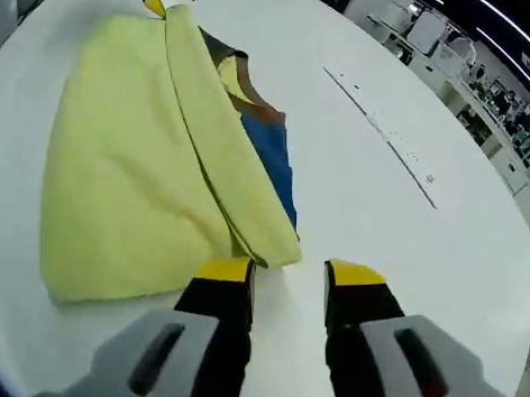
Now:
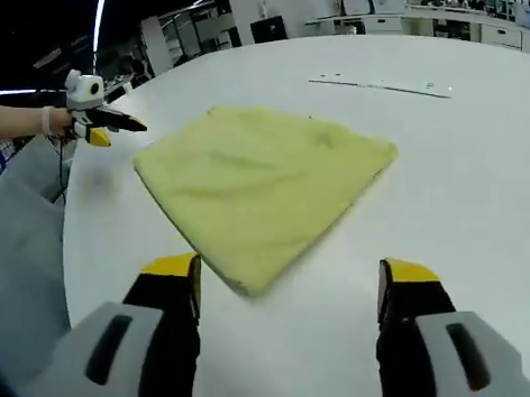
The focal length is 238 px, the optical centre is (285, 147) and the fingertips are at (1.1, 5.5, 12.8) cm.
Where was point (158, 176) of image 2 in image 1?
[92, 58]
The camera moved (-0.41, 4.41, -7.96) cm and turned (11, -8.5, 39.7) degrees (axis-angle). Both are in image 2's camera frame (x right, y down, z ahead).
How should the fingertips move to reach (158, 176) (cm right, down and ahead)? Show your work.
In image 1: (92, 58)
Lens distortion: too large to triangulate
Depth by eye ≈ 29.3 cm
Right of the camera ≈ -17.4 cm
Down from the camera ≈ 4.0 cm
Offset = (right, down, depth) - fingertips = (-17.4, 4.0, 29.3) - (1.1, 5.5, 12.8) = (-18.5, -1.5, 16.5) cm
Between the fingers? no
